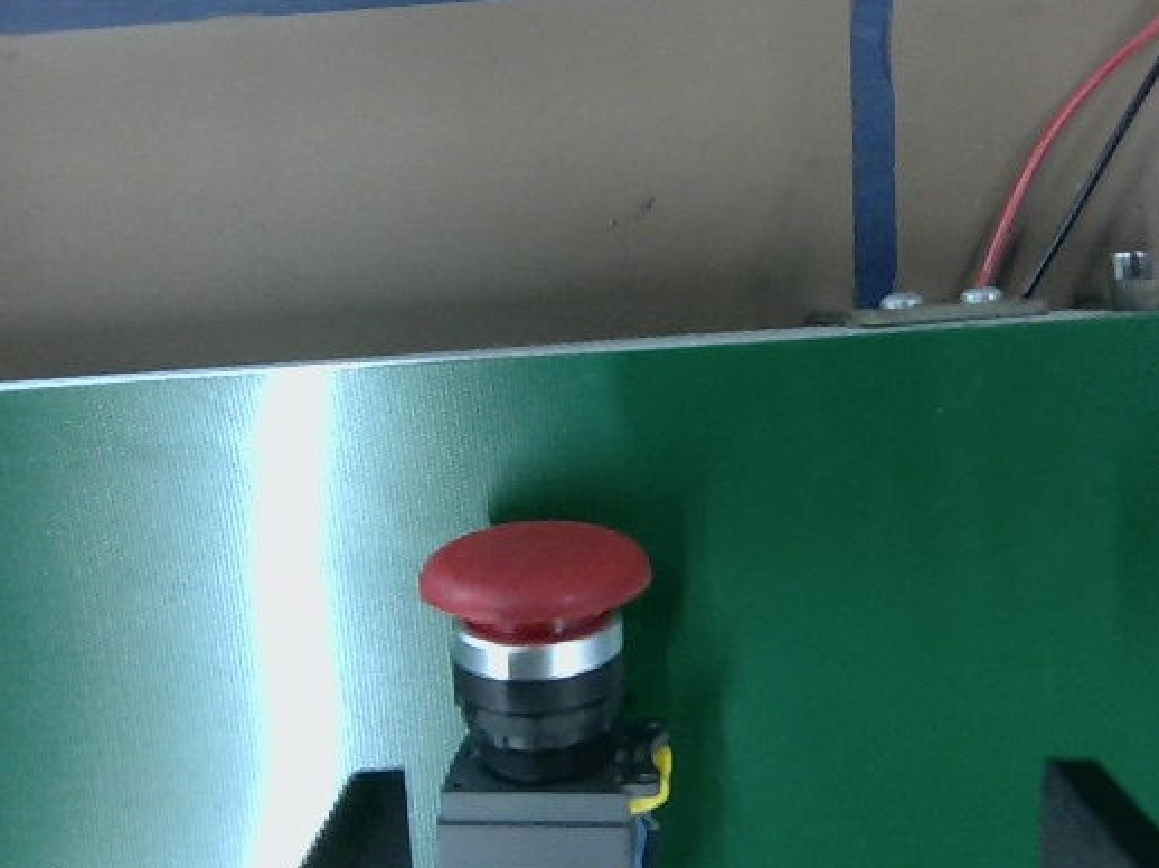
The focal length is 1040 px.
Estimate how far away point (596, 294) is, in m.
0.262
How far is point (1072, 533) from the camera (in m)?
0.190
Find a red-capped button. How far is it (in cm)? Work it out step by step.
Position in the image: (520, 580)
Endpoints: (419, 581), (649, 581)
Size in the image = 649 - 419 = 230 px
Physical size ~ 4.0 cm
Distance = focal length * physical size / size in the image = 1040 * 4.0 / 230 = 18.1 cm
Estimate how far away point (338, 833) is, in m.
0.126
